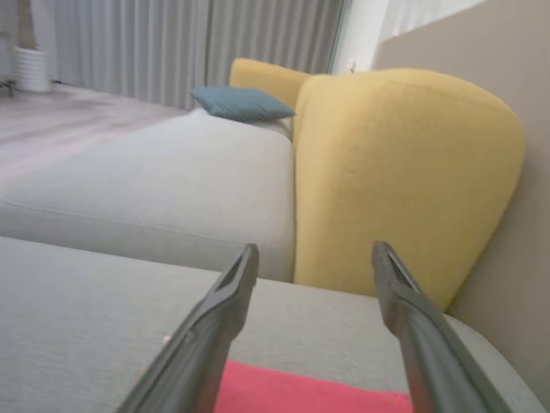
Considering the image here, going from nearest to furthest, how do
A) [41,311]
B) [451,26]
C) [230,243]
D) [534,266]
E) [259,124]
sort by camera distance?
[41,311] < [534,266] < [230,243] < [451,26] < [259,124]

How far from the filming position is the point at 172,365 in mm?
62

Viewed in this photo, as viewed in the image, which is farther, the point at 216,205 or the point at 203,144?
the point at 203,144

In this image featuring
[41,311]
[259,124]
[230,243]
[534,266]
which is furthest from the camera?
[259,124]

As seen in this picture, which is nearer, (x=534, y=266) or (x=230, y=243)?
(x=534, y=266)

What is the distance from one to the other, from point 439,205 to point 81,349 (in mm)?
461

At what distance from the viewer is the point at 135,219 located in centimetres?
53.2

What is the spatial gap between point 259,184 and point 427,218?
44.2 cm

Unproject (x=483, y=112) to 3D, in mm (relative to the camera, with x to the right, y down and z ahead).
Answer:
(298, -137, 377)

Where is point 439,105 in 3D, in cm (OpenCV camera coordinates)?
(22.6, -14.1, 37.4)

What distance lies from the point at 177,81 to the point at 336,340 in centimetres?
378.7

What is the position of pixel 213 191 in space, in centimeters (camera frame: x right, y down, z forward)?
(-13.1, -3.0, 63.5)

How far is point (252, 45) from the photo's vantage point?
10.999 ft

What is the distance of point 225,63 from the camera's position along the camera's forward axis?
344.3cm

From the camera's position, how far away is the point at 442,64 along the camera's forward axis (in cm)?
78.0

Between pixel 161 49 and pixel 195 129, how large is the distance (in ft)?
9.462

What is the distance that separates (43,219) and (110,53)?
3703 mm

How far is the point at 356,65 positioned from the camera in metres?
1.954

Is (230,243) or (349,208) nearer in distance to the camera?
(349,208)

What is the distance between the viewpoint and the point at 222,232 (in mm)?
541

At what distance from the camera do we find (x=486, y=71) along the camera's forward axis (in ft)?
1.894

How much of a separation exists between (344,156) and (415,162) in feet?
0.336

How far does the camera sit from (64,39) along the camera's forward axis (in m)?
3.425
